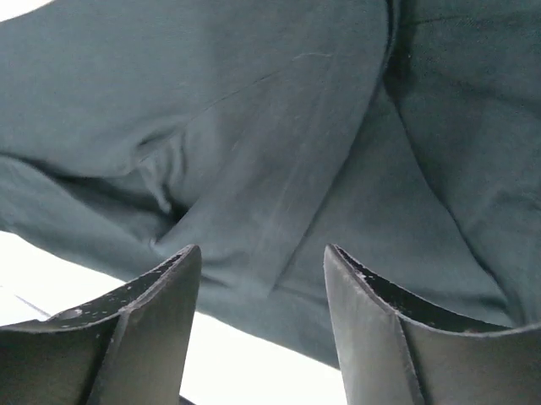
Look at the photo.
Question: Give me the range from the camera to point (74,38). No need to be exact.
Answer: 21 cm.

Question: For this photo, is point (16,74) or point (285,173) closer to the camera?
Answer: Point (285,173).

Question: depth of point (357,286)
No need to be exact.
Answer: 10 cm.

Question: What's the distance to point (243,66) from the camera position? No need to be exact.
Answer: 16 cm.

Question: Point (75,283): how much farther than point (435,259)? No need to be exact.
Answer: 28 cm.

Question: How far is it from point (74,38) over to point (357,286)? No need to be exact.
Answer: 23 cm.

